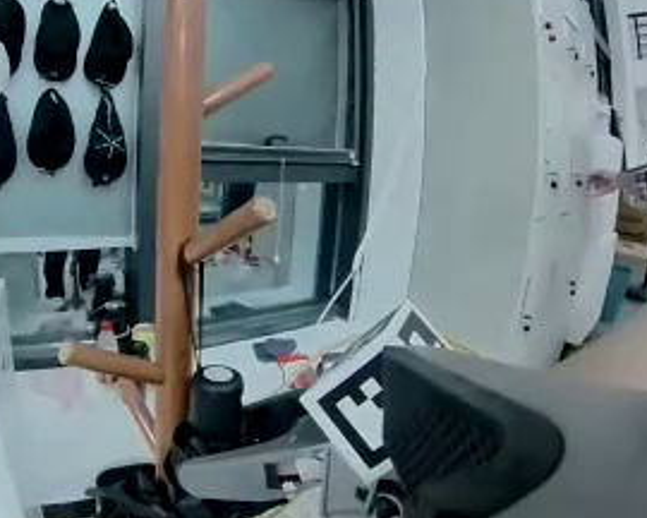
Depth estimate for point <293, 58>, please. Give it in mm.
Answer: 1222 mm from the camera.
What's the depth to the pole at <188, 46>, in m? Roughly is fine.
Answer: It's about 0.21 m away.
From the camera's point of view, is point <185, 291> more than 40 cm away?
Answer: no
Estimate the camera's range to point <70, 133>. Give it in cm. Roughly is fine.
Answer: Roughly 79 cm.
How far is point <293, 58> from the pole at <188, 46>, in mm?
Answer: About 1174 mm apart.
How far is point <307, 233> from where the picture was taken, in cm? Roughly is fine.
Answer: The depth is 165 cm.
